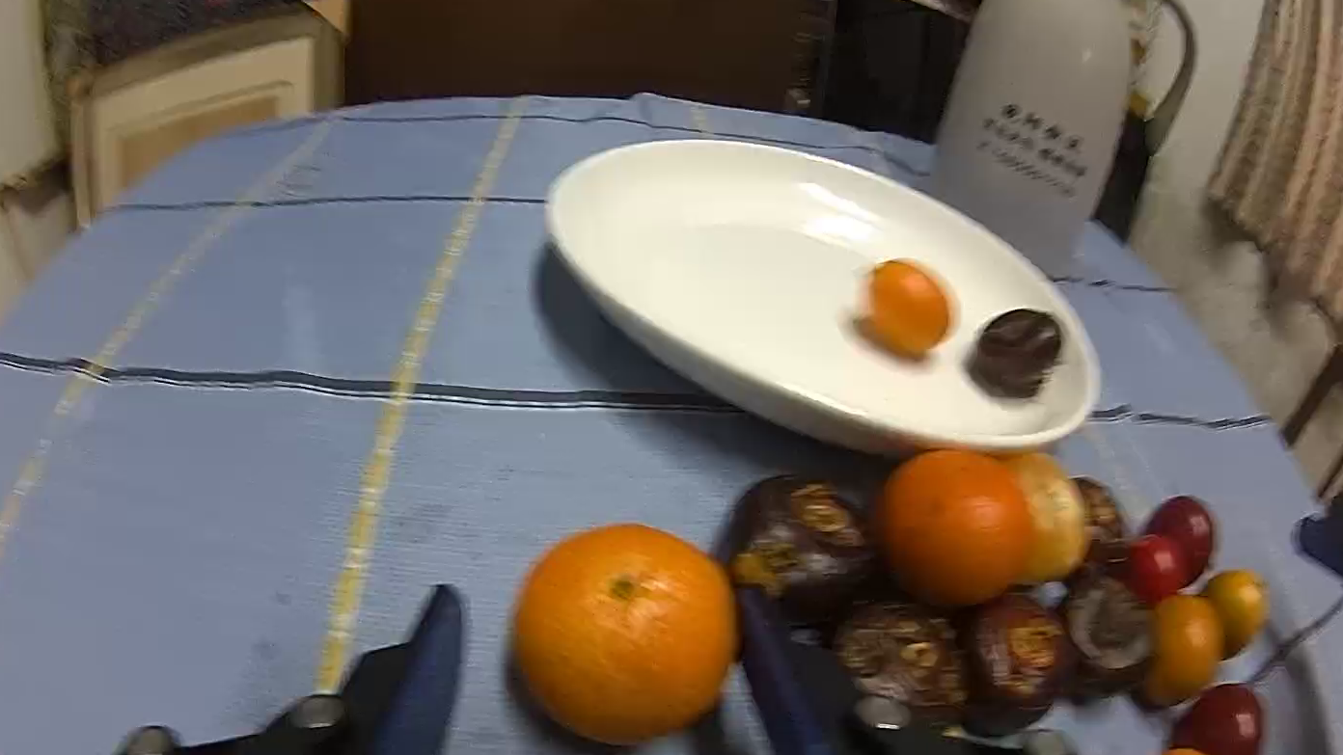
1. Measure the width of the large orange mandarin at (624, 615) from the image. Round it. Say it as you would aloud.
Four centimetres
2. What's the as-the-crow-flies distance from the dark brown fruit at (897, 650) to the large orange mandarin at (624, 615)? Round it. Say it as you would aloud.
Seven centimetres
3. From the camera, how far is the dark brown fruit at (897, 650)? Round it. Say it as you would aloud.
Twelve centimetres
